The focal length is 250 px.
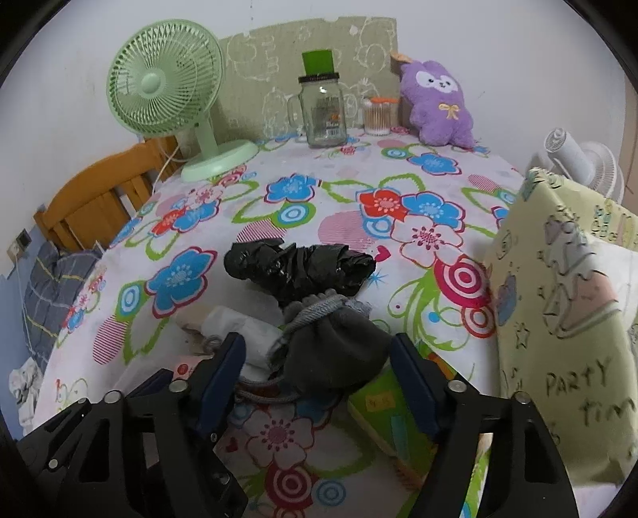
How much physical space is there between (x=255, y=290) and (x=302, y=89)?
358mm

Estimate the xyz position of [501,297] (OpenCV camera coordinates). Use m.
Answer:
(0.119, 0.015, 0.125)

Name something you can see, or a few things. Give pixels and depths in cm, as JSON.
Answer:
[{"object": "black crumpled bag", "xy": [299, 273], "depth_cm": 16.2}]

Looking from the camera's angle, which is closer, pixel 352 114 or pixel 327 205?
pixel 327 205

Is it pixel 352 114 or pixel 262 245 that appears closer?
pixel 262 245

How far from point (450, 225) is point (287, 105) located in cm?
45.4

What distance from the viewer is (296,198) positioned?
11.18 inches

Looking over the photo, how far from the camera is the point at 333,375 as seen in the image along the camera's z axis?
4.35 inches

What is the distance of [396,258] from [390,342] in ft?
0.311

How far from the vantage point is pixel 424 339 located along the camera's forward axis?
0.469 feet

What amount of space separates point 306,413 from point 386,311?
8.5 cm

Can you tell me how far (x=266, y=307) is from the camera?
180mm

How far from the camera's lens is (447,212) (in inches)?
9.01

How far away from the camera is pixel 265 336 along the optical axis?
0.141 metres

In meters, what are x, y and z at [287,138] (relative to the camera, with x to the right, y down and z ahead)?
(-0.065, -0.301, 0.487)

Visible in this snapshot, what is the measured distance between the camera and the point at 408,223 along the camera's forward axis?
22.3 centimetres

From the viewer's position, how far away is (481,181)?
27.1cm
